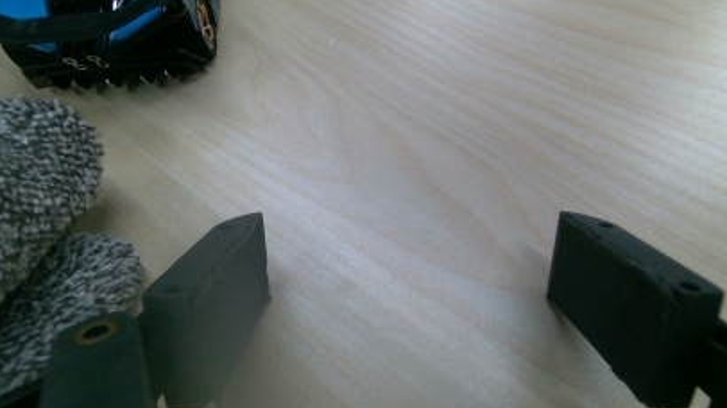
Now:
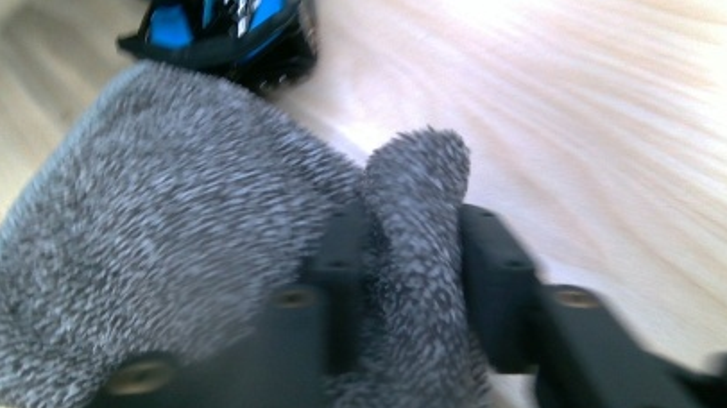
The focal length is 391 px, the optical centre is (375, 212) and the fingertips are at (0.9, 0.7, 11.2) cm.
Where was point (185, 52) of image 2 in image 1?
[32, 25]
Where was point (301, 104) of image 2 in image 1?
[185, 108]
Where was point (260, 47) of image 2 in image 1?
[130, 26]
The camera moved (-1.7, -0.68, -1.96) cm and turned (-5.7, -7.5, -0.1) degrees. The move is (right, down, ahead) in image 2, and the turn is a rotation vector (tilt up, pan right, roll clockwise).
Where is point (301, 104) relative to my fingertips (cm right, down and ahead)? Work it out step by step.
In image 1: (185, 108)
Lens distortion: small
With the camera's turn undone = (185, 108) rotated by (5.7, 7.5, 0.1) degrees = (240, 72)
Disparity in x = 240 - 301 = -61 px
Pixels from centre = 240 - 375 = -135 px
Depth = (focal length * move right - pixels from centre * move ahead) / disparity = (391 * (-1.7) - (-135) * (-1.96)) / (-61) = (-664.7 - 264.6) / (-61) = -929.3 / (-61) = 15.2 cm
Right of the camera = (x - centre x) * depth / focal length = (301 - 375) * 15.2 / 391 = -2.9 cm
Down from the camera = (y - centre y) * depth / focal length = (104 - 212) * 15.2 / 391 = -4.2 cm
From the fingertips = (right, down, depth) - fingertips = (-2.9, -4.2, 15.2) - (0.9, 0.7, 11.2) = (-3.8, -4.9, 4.0) cm
Would closing now pinch that exact spot? no
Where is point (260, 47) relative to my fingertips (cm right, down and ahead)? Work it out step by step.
In image 1: (130, 26)
Lens distortion: small
With the camera's turn undone = (130, 26) rotated by (5.7, 7.5, 0.1) degrees = (186, -9)
Disparity in x = 186 - 260 = -74 px
Pixels from centre = 186 - 375 = -189 px
Depth = (focal length * move right - pixels from centre * move ahead) / disparity = (391 * (-1.7) - (-189) * (-1.96)) / (-74) = (-664.7 - 370.44) / (-74) = -1035.14 / (-74) = 14.0 cm
Right of the camera = (x - centre x) * depth / focal length = (260 - 375) * 14.0 / 391 = -4.1 cm
Down from the camera = (y - centre y) * depth / focal length = (47 - 212) * 14.0 / 391 = -5.9 cm
From the fingertips = (right, down, depth) - fingertips = (-4.1, -5.9, 14.0) - (0.9, 0.7, 11.2) = (-5.0, -6.6, 2.8) cm
Would closing now pinch that exact spot? no
